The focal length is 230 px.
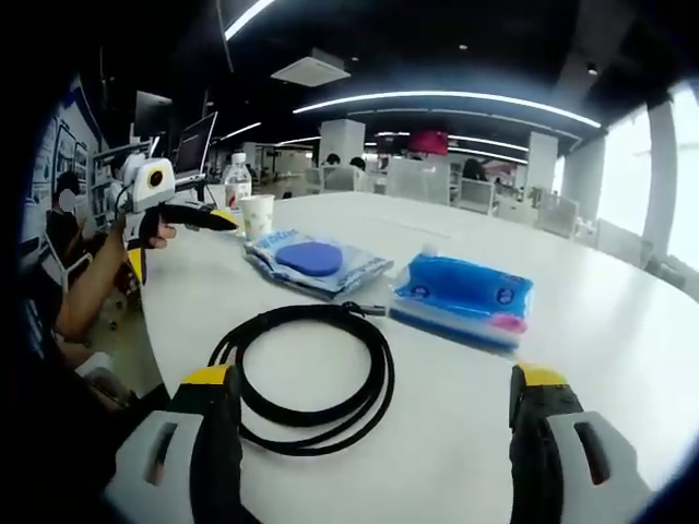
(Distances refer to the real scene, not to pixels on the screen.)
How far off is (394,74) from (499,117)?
8.126ft

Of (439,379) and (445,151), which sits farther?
(445,151)

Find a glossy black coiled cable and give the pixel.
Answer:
(309, 377)

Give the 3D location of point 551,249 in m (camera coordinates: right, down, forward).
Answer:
(0.550, -0.050, 0.557)

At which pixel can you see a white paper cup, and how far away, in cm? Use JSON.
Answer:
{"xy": [257, 216], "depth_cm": 39.2}

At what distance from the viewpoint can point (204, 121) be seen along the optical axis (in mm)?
592

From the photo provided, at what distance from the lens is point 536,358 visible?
0.557 feet

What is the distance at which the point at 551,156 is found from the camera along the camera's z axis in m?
3.82

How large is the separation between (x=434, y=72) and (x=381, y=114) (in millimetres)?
2053

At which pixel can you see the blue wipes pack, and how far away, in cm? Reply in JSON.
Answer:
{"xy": [464, 293], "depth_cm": 21.2}

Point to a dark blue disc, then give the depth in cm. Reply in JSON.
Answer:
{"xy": [310, 262], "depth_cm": 30.0}

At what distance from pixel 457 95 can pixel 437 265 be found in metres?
4.37

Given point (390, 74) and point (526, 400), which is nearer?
point (526, 400)

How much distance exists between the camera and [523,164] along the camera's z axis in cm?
423.6

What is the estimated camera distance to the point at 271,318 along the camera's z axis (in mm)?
195

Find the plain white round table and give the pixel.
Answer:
(612, 328)

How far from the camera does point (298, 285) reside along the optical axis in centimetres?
26.6

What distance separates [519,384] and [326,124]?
216.63 inches

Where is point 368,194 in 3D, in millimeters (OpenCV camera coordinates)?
(-18, -386, 1225)

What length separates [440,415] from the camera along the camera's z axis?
12.7cm

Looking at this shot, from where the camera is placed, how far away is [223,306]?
0.22m

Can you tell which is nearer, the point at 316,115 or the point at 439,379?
the point at 439,379
